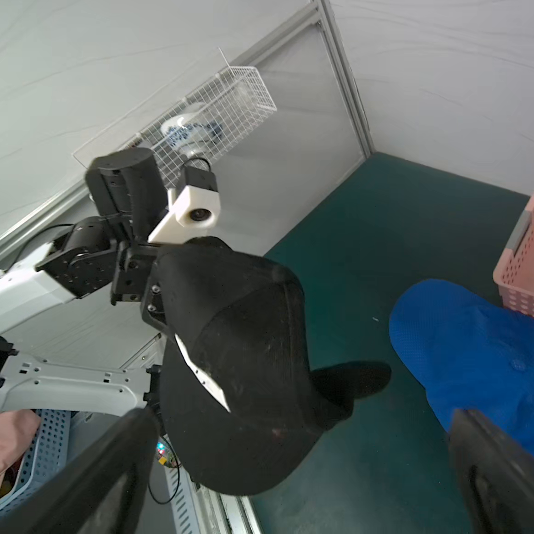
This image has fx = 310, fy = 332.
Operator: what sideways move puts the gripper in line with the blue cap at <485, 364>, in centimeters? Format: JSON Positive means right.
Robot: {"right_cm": 23.7}
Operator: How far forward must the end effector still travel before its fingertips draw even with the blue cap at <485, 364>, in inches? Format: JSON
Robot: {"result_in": 9.2}
